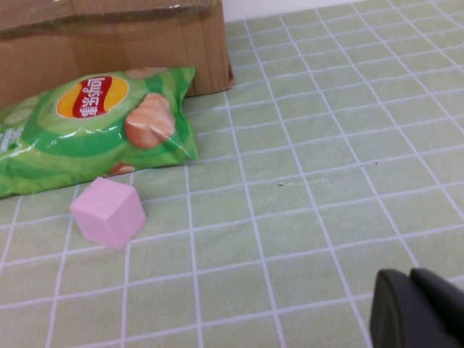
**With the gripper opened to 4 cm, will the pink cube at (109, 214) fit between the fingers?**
Nope

